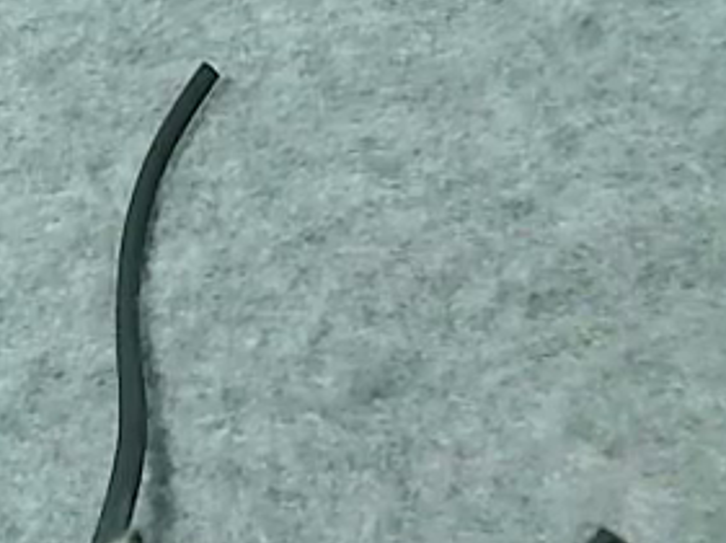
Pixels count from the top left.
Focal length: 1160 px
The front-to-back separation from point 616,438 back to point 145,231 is 5.4 cm.
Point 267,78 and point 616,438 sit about 12.2 cm from each other.
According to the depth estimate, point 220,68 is 27.8 cm from the camera.
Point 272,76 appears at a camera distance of 27.2 cm.
